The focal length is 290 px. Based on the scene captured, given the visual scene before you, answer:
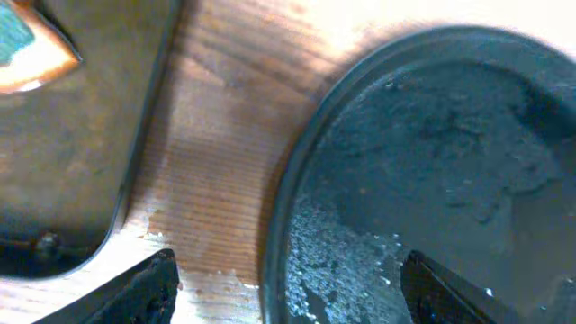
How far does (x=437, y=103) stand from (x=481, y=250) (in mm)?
114

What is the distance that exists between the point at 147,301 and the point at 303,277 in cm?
11.3

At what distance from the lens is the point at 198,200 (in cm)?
17.4

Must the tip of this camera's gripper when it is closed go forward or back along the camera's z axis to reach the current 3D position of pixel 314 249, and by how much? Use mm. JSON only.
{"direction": "forward", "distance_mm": 87}

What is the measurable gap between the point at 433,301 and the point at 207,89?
165mm

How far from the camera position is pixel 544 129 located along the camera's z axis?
9.69 inches

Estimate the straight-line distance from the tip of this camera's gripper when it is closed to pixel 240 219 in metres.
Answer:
0.088

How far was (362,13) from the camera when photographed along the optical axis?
22.6 centimetres

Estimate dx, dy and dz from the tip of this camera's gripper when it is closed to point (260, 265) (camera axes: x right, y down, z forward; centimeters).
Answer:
(-1.7, 2.8, 8.1)

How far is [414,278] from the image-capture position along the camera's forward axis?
0.088m

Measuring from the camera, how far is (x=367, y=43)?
22.2 centimetres

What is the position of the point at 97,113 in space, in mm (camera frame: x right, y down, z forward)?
(-110, -28, 166)

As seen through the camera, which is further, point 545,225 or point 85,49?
point 545,225

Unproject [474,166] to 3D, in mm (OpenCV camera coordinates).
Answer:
(142, 3, 224)

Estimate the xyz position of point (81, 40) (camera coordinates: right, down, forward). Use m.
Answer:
(-0.123, -0.072, 0.170)

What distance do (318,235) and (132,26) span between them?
0.569 feet

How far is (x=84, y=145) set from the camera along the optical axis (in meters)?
0.161

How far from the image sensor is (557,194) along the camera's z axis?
24.0cm

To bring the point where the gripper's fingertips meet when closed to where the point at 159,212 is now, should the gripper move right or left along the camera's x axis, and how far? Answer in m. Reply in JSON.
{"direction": "left", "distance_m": 0.074}

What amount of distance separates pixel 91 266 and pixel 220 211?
7.3 cm

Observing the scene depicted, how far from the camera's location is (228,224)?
0.176m

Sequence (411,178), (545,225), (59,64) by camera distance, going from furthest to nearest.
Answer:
(545,225) > (411,178) > (59,64)

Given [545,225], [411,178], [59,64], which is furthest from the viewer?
[545,225]

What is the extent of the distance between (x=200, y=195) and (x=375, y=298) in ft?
0.423

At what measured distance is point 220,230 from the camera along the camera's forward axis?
0.174 meters

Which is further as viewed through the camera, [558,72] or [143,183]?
[558,72]
